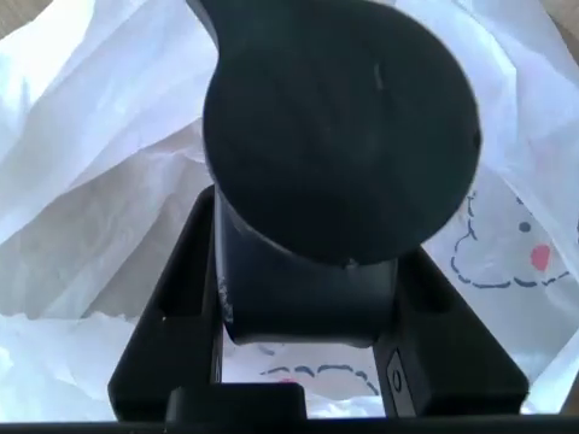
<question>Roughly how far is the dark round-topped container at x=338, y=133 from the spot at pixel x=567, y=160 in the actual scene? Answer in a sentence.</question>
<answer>In the real scene, the dark round-topped container at x=338, y=133 and the spot at pixel x=567, y=160 are separated by 149 millimetres, point to point.</answer>
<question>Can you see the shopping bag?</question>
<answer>yes</answer>
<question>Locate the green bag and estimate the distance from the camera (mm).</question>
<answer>I don't see a green bag.</answer>
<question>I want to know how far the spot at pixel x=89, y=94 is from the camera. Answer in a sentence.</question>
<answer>From the viewpoint of this photo, the spot at pixel x=89, y=94 is 207 millimetres away.</answer>
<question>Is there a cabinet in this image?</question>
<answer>no</answer>
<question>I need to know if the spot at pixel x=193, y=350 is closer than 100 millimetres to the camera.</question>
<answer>yes</answer>
